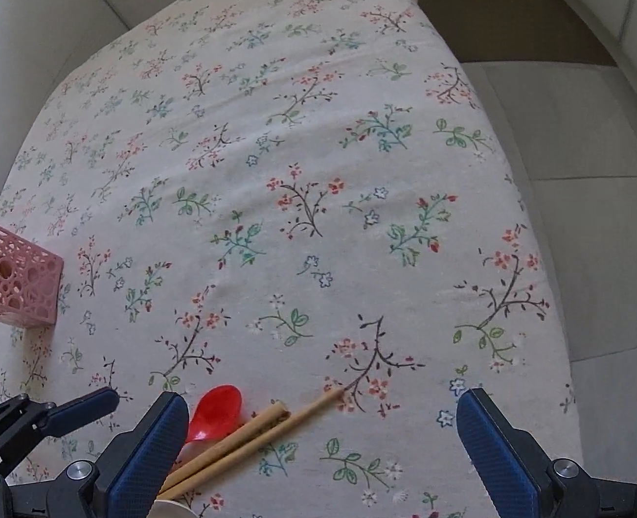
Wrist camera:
Q: Can you tell how far the surface at (333, 354) is from the camera? Tell me briefly.
A: In this image, the depth of the surface at (333, 354) is roughly 19.6 cm.
Q: How far is the surface at (234, 331) from me, looking through this camera? Tell me briefly.
A: The camera sees the surface at (234, 331) at a depth of 21.8 cm.
Q: Give the depth of the surface at (127, 243) relative to the camera. Tell me briefly.
A: The camera sees the surface at (127, 243) at a depth of 27.0 cm.
Q: Can you tell if the surface at (290, 263) is more than 10 cm away from the camera? (Y/N)
A: Y
